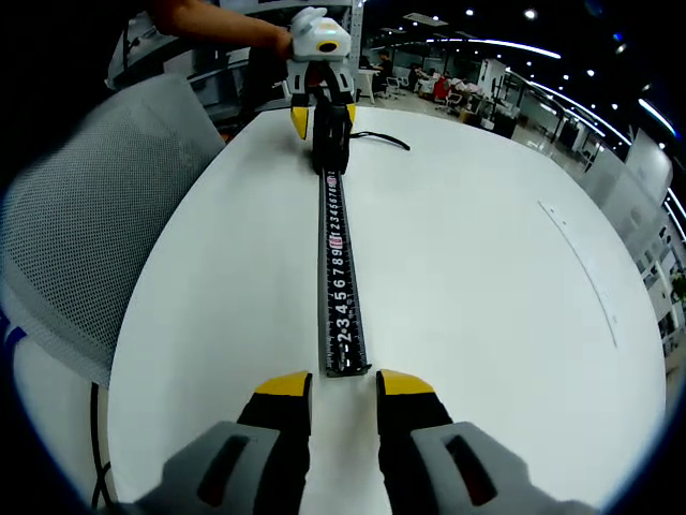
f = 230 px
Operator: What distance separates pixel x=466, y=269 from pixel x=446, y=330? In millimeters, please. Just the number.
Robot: 68
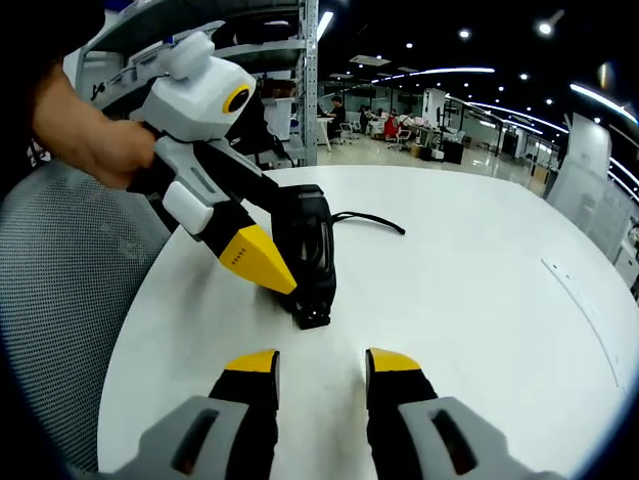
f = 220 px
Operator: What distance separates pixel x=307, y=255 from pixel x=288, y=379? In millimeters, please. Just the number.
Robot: 88
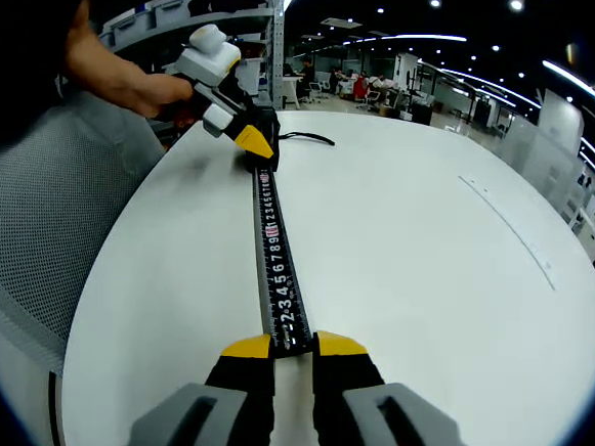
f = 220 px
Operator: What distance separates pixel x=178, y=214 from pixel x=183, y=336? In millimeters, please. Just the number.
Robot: 144
